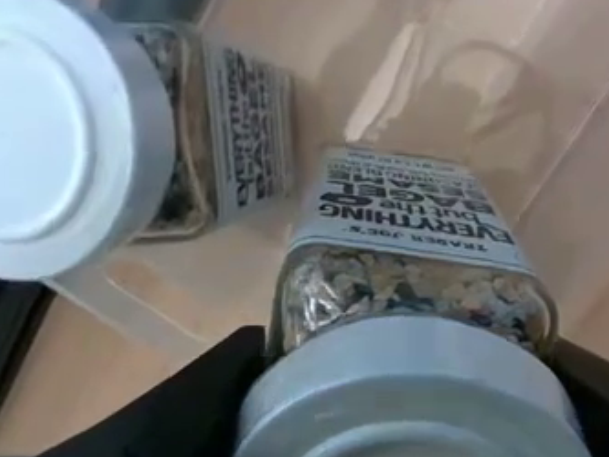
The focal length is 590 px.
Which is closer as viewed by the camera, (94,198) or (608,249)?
(94,198)

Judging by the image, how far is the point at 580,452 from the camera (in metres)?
0.065

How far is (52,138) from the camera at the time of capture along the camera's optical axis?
0.270 feet

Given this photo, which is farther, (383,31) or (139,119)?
(383,31)

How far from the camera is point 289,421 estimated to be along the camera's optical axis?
67 mm

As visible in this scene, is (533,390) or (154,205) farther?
(154,205)

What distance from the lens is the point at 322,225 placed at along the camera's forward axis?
3.85 inches

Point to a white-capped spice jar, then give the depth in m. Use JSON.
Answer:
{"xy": [412, 304], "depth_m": 0.083}

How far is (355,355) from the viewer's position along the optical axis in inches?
2.71

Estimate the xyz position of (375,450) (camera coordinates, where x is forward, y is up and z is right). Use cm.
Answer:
(6.6, -2.5, 0.8)

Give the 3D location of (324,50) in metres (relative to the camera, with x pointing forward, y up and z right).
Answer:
(0.182, 0.054, 0.006)

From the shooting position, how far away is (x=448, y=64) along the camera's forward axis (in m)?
0.176

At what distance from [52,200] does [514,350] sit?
65mm

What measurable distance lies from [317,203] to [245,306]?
99 mm

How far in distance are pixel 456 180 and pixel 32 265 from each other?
0.280 feet

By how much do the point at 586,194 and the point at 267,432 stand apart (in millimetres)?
143

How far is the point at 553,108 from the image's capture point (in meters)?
0.172

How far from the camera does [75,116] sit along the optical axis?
0.266 feet
